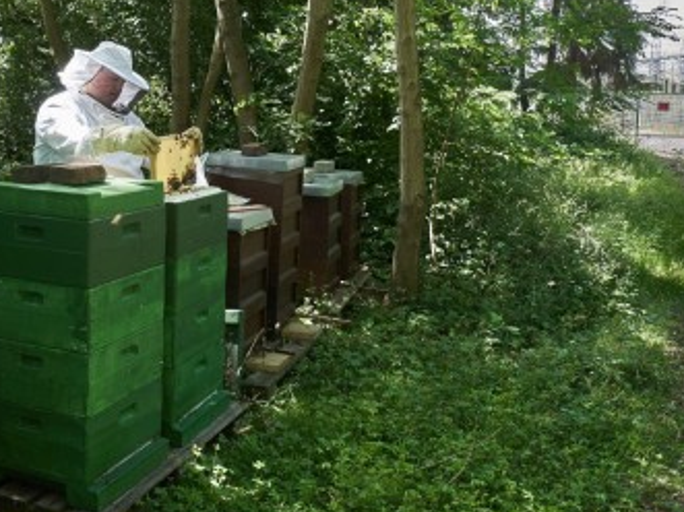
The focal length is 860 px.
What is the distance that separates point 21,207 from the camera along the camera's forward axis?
11.6 ft

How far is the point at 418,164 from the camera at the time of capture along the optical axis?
24.0ft

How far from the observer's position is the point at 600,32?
1355 cm

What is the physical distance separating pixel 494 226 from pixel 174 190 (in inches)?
196

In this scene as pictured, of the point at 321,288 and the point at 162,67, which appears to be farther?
the point at 162,67

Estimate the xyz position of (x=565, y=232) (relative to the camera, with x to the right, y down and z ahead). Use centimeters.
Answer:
(235, -27, 919)

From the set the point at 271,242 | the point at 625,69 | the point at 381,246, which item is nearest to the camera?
the point at 271,242

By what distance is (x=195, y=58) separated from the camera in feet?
38.2

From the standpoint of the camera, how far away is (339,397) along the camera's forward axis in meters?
5.41

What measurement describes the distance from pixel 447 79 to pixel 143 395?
5.94 m

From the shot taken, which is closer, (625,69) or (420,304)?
(420,304)

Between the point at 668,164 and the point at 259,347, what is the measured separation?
62.4 ft

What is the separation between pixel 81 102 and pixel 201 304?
1611mm

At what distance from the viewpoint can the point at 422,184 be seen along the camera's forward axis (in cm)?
743

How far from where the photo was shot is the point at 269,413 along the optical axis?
203 inches

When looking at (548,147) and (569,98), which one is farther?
(569,98)

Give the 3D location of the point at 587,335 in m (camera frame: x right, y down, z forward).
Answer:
(1.90, 0.60, 6.85)

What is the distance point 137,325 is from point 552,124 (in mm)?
12369

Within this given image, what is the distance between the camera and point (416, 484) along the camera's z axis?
4379mm

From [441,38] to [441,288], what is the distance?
300cm

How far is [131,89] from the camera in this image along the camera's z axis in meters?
5.19

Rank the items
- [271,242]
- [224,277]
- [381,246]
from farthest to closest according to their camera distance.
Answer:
1. [381,246]
2. [271,242]
3. [224,277]

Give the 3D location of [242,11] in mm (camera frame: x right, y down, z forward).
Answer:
(-1374, -3383, 11510)
